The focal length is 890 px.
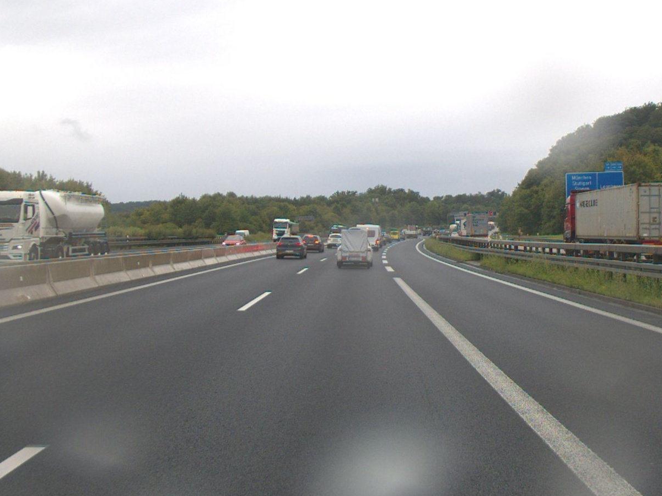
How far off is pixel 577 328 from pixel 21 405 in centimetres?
968

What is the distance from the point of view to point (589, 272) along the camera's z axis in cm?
2616

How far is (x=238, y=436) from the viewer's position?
6.97 metres

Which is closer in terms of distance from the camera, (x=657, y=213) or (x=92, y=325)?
(x=92, y=325)

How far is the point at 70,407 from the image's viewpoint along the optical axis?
8.00 m

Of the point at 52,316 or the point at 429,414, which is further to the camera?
the point at 52,316

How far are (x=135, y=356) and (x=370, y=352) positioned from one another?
10.0 feet

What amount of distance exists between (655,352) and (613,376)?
8.38 ft

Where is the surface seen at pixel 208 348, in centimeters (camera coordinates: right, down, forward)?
(-168, 132, 1235)

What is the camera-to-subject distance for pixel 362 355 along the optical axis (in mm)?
11557

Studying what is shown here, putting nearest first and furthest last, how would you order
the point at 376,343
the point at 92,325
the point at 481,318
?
the point at 376,343
the point at 92,325
the point at 481,318

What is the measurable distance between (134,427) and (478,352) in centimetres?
584

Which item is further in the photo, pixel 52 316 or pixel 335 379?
pixel 52 316

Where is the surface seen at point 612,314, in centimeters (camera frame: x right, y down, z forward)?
(572, 128, 1783)

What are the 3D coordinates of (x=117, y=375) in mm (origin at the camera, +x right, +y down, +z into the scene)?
(-2333, 1326, 9896)

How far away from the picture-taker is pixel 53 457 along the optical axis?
21.0 ft

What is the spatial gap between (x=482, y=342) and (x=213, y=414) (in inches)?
240

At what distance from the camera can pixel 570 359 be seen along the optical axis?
11.3 meters

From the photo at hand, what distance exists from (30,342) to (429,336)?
5.90 m

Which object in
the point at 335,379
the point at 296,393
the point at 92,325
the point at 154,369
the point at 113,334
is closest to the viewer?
the point at 296,393

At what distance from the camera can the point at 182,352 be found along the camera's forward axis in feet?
39.0

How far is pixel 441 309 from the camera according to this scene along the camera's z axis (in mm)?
19028

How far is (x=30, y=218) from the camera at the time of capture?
43.9 metres
